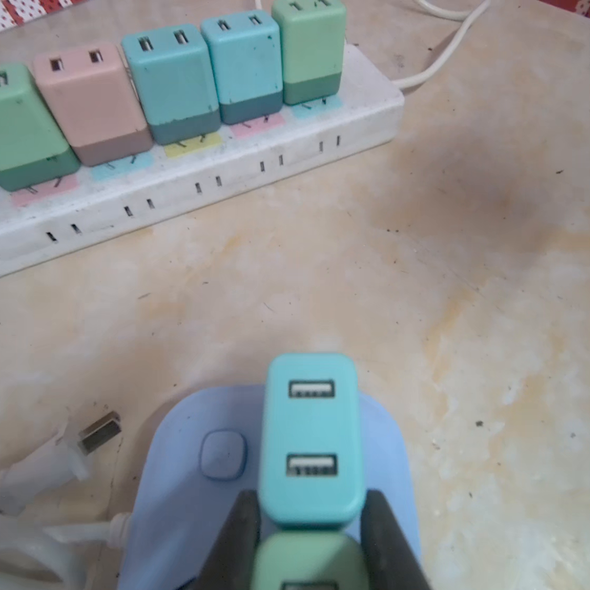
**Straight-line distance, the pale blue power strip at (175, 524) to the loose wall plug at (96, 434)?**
7 cm

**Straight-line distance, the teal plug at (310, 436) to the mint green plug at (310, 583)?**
3 cm

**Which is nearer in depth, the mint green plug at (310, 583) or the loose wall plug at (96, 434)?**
The mint green plug

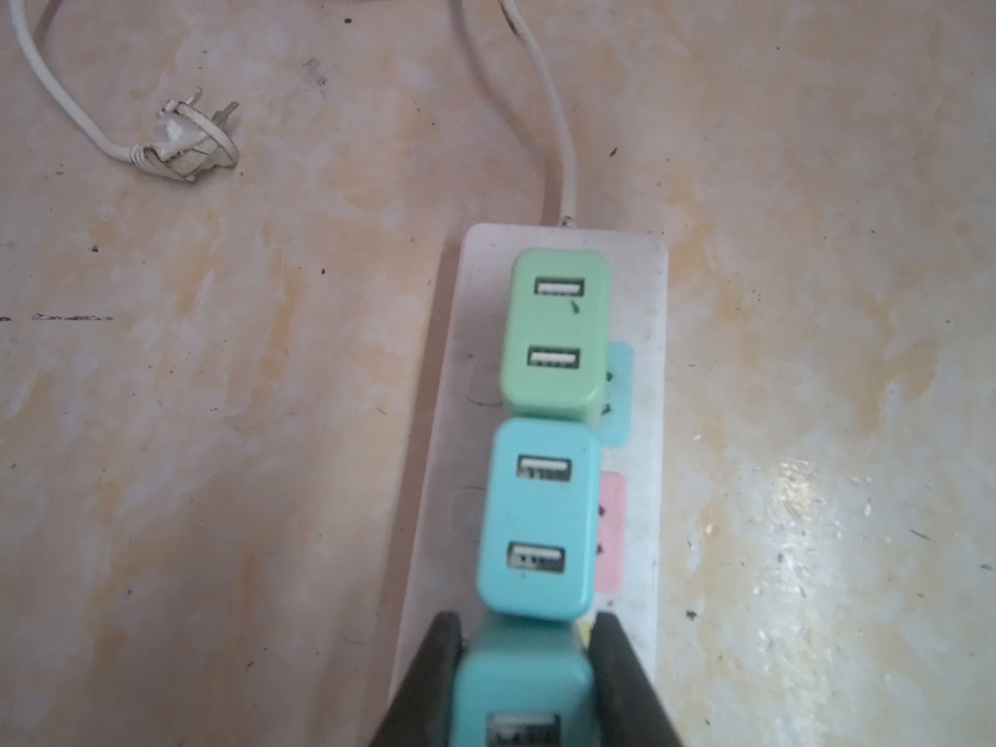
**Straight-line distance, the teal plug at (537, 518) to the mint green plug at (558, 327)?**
4 cm

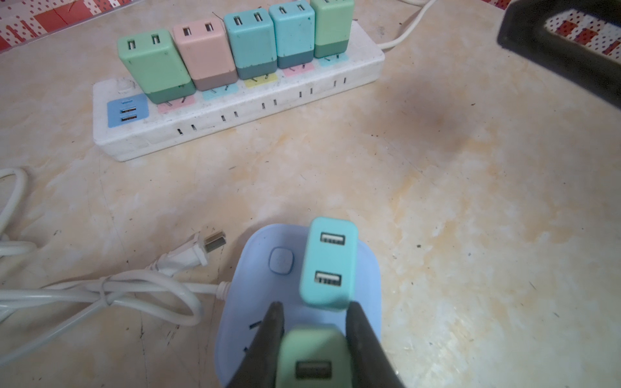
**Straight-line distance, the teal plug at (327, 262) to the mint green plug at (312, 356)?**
4 cm

